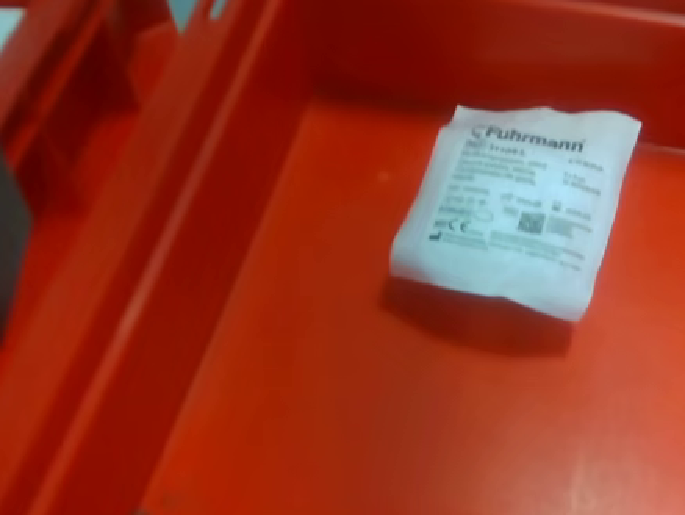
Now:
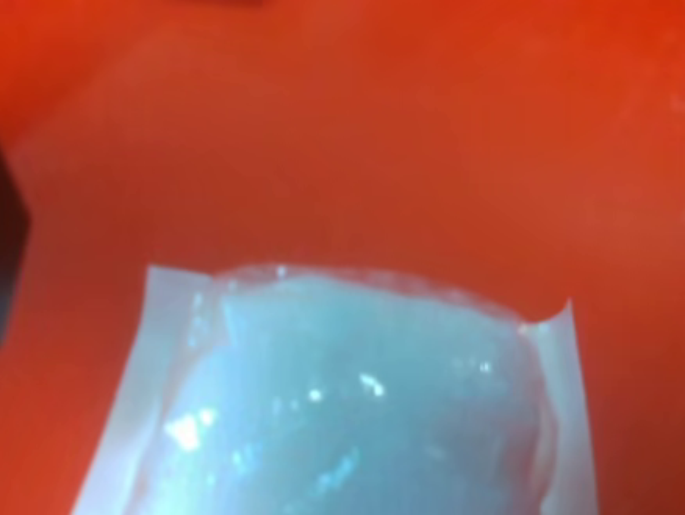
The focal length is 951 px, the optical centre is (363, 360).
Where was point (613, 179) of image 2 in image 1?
out of view
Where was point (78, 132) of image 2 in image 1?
[501, 500]
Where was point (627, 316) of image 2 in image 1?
out of view
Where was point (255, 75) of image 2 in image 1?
[588, 427]
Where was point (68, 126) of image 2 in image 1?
[492, 495]
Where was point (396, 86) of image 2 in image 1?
[682, 423]
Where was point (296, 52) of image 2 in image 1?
[606, 399]
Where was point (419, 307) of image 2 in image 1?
out of view
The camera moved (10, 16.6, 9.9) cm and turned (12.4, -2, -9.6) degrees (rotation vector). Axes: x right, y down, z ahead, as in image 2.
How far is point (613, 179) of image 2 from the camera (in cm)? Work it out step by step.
Same point in image 1: out of view, so can't triangulate
Depth ~ 18.5 cm
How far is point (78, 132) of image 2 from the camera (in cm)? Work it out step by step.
Same point in image 1: (501, 500)
Lens distortion: small
With the camera's turn undone = (501, 500) rotated by (-12.4, 2, 9.6) degrees = (499, 747)
Shift in y = 747 - 132 = 615 px
Pixels from centre = 747 - 360 = 387 px
Depth = (focal length * move down - pixels from centre * move ahead) / shift = (951 * 16.6 - 387 * 9.9) / 615 = (15786.6 - 3831.3) / 615 = 11955.3 / 615 = 19.4 cm
